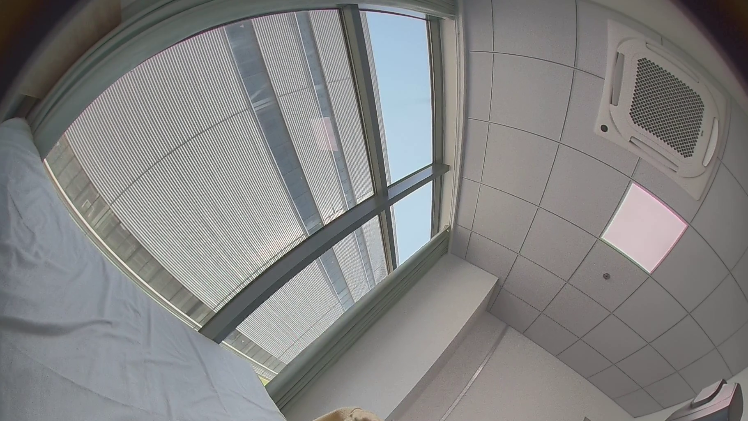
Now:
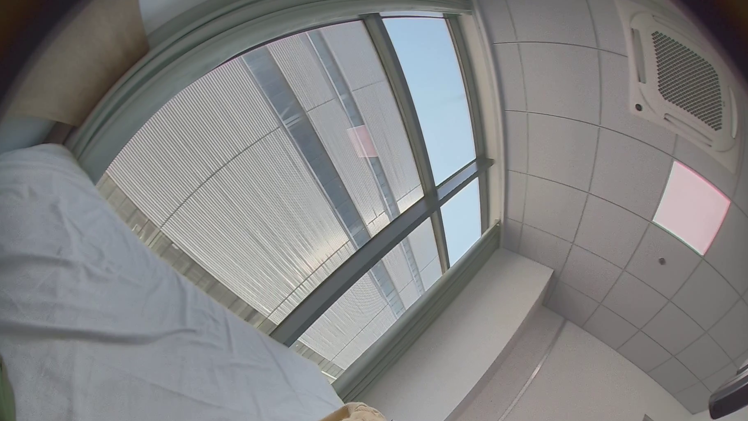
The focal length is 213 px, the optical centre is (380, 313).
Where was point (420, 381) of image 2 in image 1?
[359, 382]
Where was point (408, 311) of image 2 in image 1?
[351, 309]
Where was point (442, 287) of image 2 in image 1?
[387, 287]
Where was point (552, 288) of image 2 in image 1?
[495, 295]
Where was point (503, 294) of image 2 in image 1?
[447, 298]
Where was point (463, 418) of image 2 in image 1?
[404, 418]
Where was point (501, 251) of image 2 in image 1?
[449, 256]
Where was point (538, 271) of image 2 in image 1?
[483, 278]
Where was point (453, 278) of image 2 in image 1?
[398, 279]
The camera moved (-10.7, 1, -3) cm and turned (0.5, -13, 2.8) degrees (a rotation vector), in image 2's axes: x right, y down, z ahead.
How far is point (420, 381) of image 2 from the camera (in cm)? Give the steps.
Same point in image 1: (359, 382)
Lens distortion: small
With the camera's turn undone = (359, 382) rotated by (-0.5, 13, -2.8) degrees = (411, 384)
Disparity in x = 411 - 420 = -9 px, too small to triangulate
Depth by eye ≈ 205.3 cm
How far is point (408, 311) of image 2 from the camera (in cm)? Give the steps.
Same point in image 1: (351, 309)
Lens distortion: small
With the camera's turn undone = (351, 309) rotated by (-0.5, 13, -2.8) degrees = (399, 311)
Disparity in x = 399 - 408 = -9 px, too small to triangulate
Depth by eye ≈ 201.4 cm
